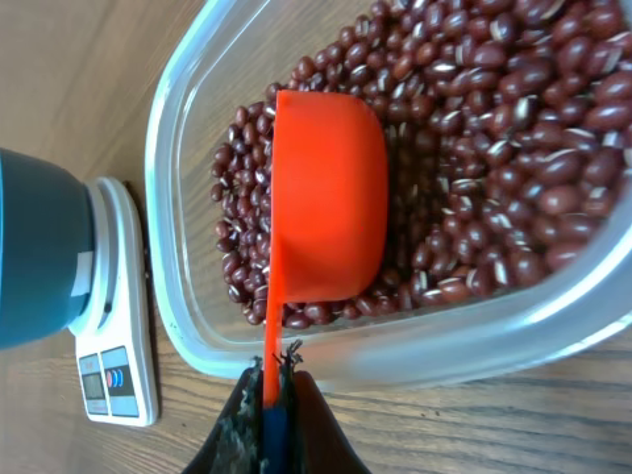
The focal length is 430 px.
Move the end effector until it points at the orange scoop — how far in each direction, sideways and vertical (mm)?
9 millimetres to the right and 36 millimetres up
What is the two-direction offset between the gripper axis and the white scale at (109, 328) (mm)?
151 millimetres to the left and 148 millimetres down
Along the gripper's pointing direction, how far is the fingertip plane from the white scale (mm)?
~219 millimetres
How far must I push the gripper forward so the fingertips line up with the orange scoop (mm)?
~24 millimetres
